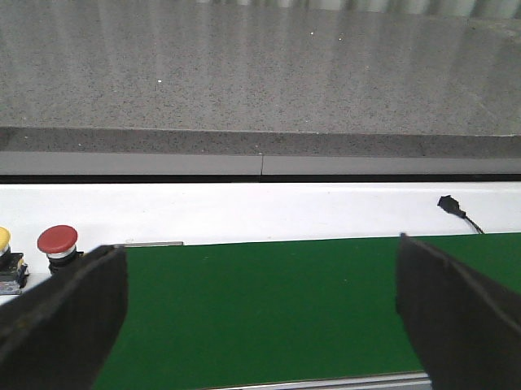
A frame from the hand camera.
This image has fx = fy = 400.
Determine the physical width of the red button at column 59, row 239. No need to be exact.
37 millimetres

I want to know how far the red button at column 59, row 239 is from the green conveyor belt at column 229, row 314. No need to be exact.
195 millimetres

